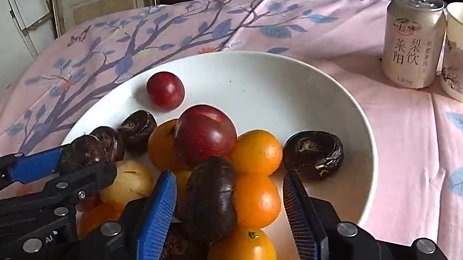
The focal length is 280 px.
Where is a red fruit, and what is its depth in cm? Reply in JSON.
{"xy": [165, 89], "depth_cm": 25.4}
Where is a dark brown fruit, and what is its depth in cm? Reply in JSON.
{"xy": [314, 154], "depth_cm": 17.5}
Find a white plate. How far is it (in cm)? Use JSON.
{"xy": [274, 93], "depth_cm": 25.7}
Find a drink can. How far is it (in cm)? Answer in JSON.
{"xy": [414, 15], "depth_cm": 19.6}
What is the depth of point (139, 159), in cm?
22.1
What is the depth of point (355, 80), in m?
0.266
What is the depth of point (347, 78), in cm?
27.1
